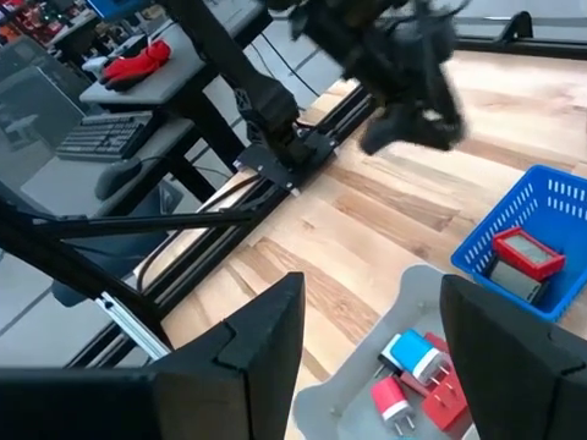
What left-right and up-down translation of the end effector aligns it with the pale grey tray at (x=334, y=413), leaving depth alone?
A) left 0.013 m, down 0.273 m
B) left 0.013 m, up 0.273 m
Answer: A)
left or right of the jaws: the blue basket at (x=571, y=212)
A) left
B) right
Answer: B)
How far to go forward till I'm level with the blue basket?
A) 0.680 m
B) 0.151 m
C) 0.320 m
Answer: C)
Along the gripper's pointing direction, would the pale grey tray lie beyond a 0.13 m advance?
A) Yes
B) No
Answer: A)
